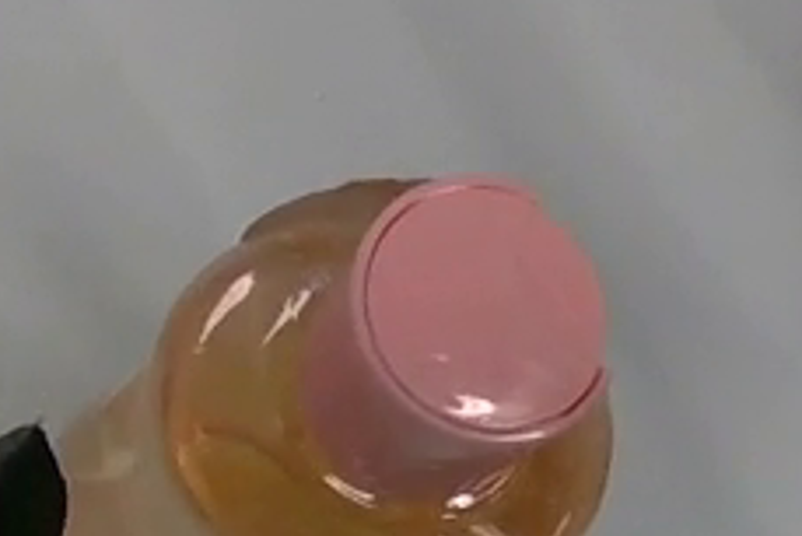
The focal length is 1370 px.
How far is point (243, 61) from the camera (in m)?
0.38
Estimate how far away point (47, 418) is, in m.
0.33
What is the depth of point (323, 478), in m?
0.17
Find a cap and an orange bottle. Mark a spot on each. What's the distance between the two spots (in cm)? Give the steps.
Cap: pixel (457, 352), depth ≈ 14.5 cm
Orange bottle: pixel (362, 439), depth ≈ 15.6 cm
Offset in the image plane ≈ 1.5 cm
Depth offset = 15.6 − 14.5 = 1.1 cm
Total distance = √(offset in the image plane² + depth offset²) = √(1.5² + 1.1²) = 1.9 cm
